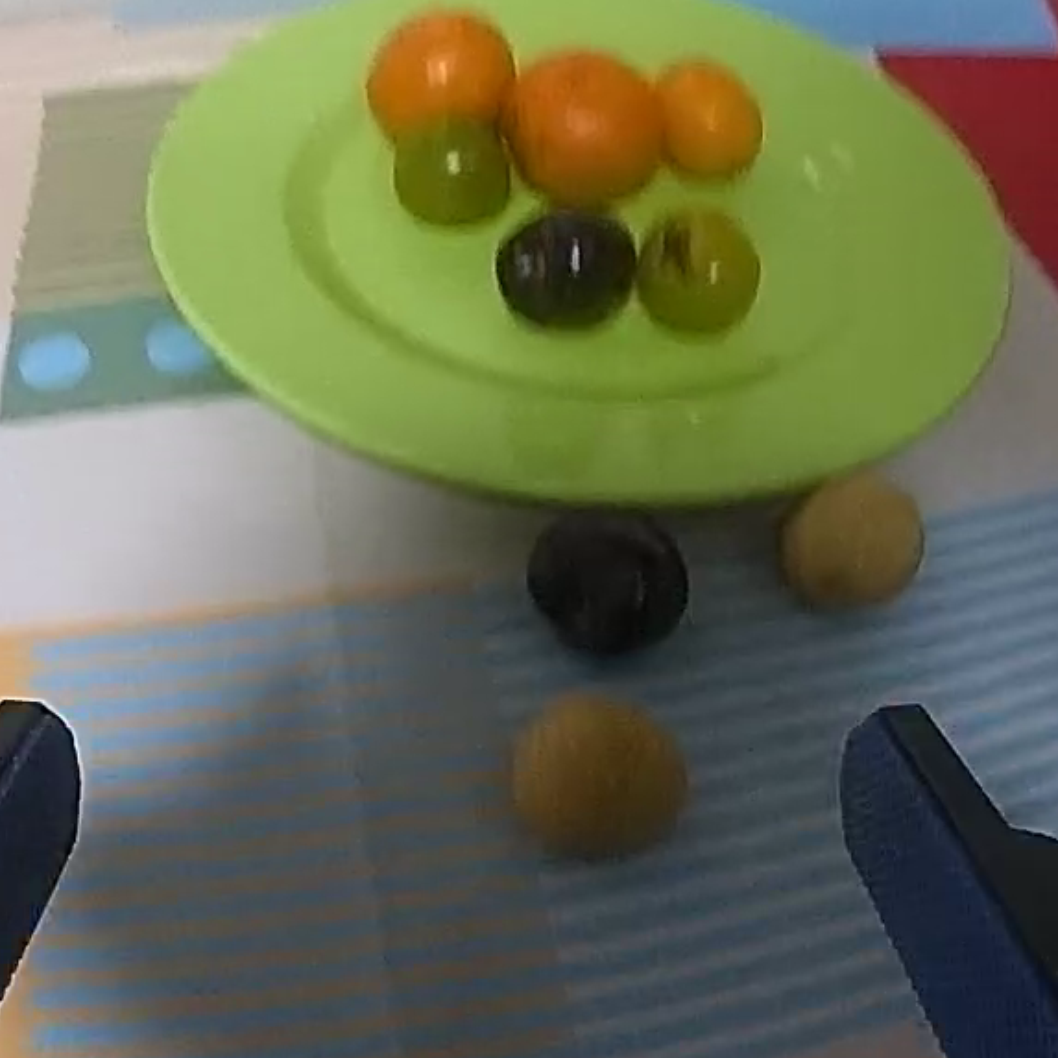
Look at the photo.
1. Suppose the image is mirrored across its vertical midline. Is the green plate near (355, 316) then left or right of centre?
right
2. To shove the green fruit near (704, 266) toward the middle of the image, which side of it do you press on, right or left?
right
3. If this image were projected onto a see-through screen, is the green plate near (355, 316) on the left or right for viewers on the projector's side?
left
